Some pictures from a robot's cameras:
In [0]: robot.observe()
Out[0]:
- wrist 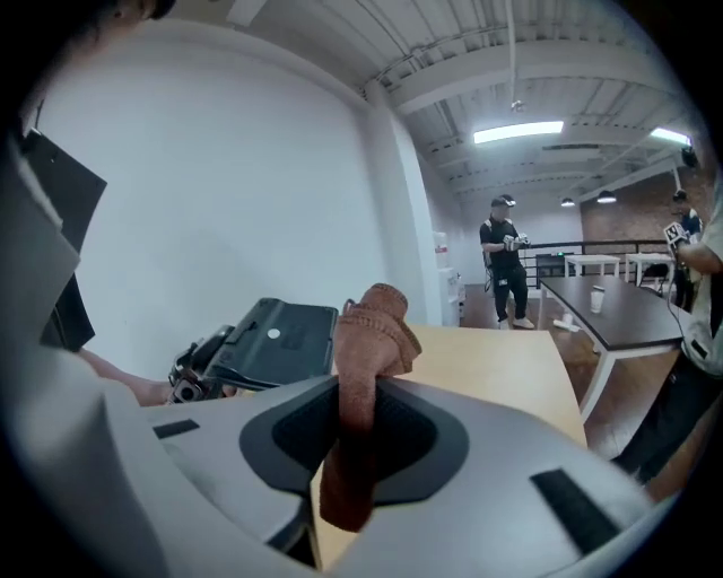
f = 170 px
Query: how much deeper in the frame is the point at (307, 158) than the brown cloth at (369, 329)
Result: 70.9 cm.
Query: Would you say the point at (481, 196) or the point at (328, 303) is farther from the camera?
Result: The point at (481, 196).
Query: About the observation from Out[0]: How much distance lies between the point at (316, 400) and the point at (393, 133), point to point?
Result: 178.1 cm.
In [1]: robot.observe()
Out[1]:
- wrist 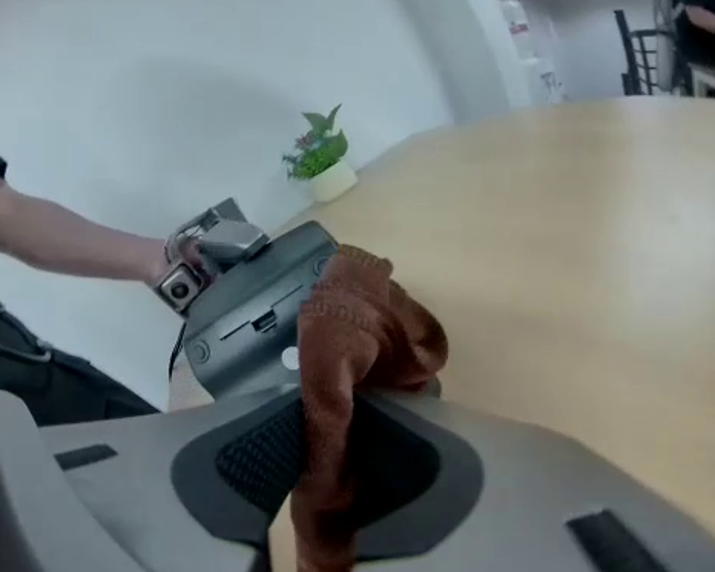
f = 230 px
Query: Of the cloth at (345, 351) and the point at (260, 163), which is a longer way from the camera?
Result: The point at (260, 163).
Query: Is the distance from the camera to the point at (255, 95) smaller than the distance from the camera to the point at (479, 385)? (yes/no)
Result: No.
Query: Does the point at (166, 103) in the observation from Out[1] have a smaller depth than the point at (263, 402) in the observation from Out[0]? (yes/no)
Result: No.
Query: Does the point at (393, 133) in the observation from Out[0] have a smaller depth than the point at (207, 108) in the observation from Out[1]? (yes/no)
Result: No.
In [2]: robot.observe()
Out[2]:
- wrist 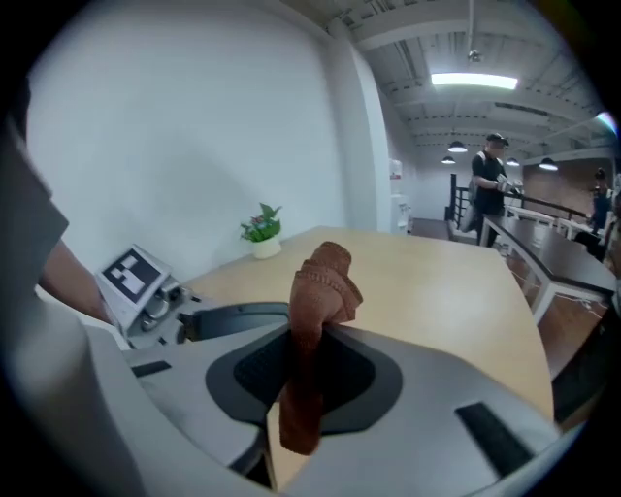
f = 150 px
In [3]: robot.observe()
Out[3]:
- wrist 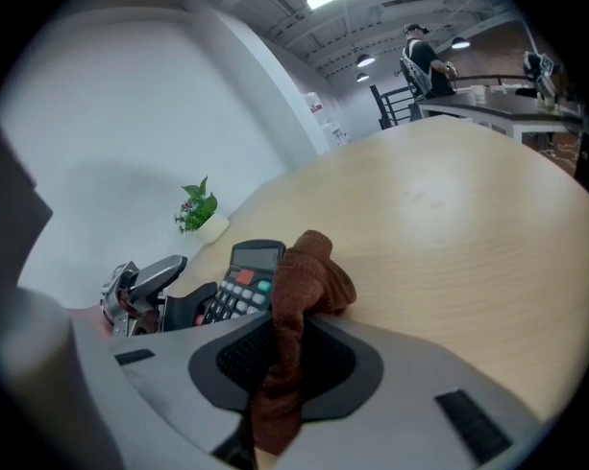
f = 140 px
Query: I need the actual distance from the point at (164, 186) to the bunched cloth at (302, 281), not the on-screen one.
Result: 70.6 cm.
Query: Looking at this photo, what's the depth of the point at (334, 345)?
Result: 6.1 cm.
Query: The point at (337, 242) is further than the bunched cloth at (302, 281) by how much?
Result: 8.1 cm.
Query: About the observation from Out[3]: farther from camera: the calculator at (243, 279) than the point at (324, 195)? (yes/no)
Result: No.
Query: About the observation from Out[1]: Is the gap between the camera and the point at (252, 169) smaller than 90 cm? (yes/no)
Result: Yes.
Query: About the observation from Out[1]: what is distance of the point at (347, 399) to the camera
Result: 9.2 cm.
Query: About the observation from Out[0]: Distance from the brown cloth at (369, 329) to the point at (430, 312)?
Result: 150.6 cm.
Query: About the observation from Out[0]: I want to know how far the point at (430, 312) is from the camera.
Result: 145.9 cm.
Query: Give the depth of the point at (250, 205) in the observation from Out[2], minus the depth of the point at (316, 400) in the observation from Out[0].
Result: 59.0 cm.
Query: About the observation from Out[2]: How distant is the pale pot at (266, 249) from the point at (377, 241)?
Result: 49.4 cm.
